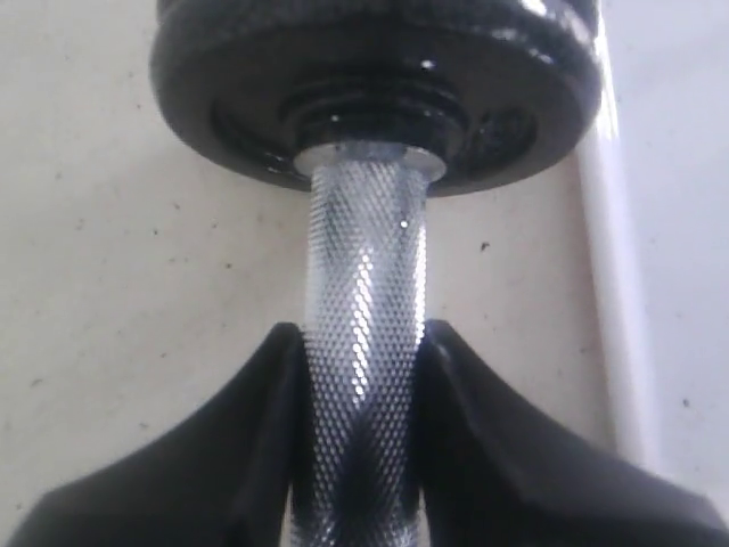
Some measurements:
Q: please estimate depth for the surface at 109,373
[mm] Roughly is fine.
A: 166 millimeters
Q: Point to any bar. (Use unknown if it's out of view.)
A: 365,275
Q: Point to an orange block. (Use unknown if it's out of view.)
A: unknown
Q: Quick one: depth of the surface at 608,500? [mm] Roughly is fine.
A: 62 millimeters
